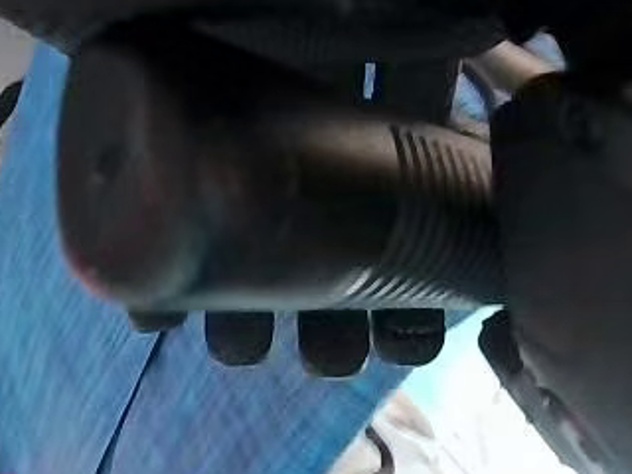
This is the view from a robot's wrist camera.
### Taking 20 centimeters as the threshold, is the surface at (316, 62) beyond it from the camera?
no

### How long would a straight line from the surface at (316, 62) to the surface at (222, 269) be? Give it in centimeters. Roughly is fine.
3 centimeters

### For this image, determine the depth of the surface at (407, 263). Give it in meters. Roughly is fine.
0.08 meters

